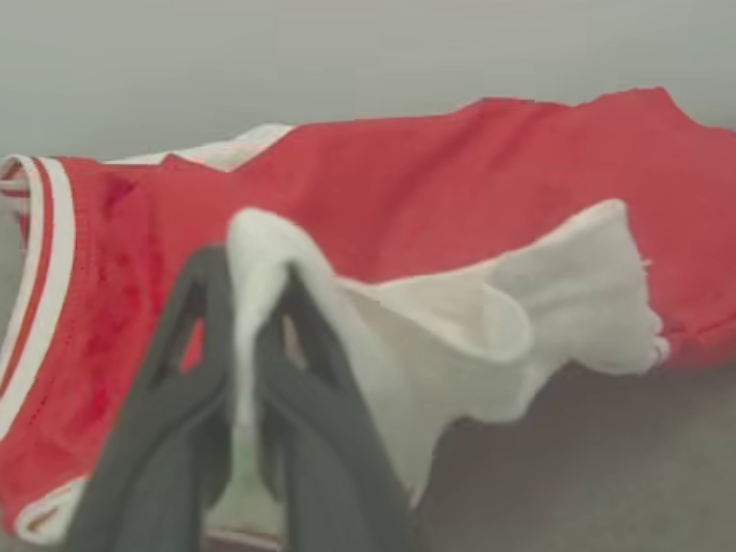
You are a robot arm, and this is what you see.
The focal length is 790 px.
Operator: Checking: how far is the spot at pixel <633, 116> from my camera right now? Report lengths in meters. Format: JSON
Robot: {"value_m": 0.464}
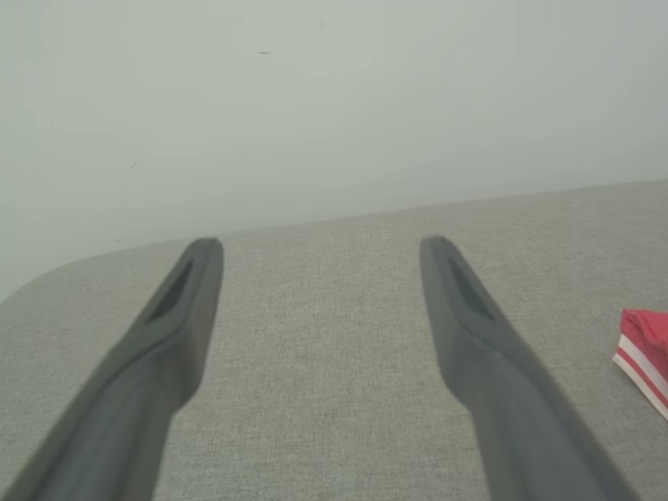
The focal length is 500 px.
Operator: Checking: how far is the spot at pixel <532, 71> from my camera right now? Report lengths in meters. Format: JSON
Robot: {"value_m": 0.606}
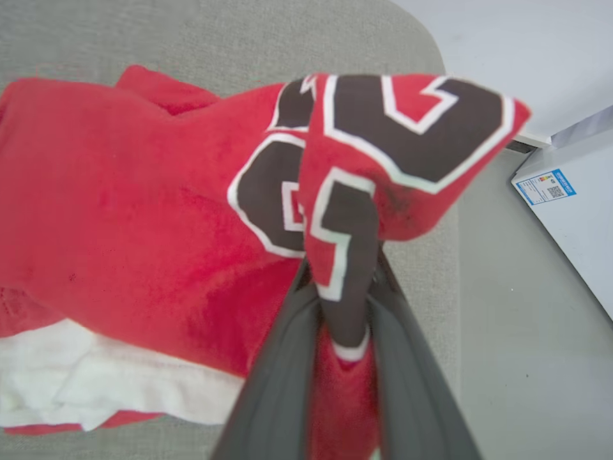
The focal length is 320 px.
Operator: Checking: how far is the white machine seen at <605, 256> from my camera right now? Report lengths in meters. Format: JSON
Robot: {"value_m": 0.652}
